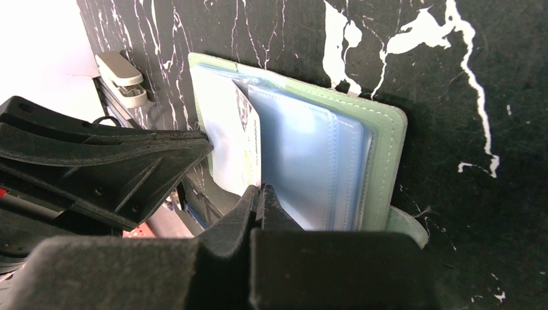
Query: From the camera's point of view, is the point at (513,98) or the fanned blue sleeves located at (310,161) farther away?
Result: The fanned blue sleeves located at (310,161).
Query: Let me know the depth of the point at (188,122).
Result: ~26.3 cm.
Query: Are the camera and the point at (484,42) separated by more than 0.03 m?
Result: Yes.
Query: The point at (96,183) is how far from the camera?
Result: ~18.2 cm.
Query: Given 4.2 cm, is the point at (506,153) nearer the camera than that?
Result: No.
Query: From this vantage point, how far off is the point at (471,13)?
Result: ~7.2 cm.
